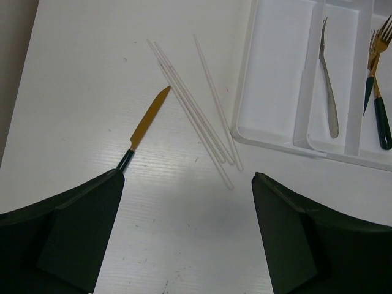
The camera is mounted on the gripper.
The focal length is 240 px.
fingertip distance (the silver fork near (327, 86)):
13.4 in
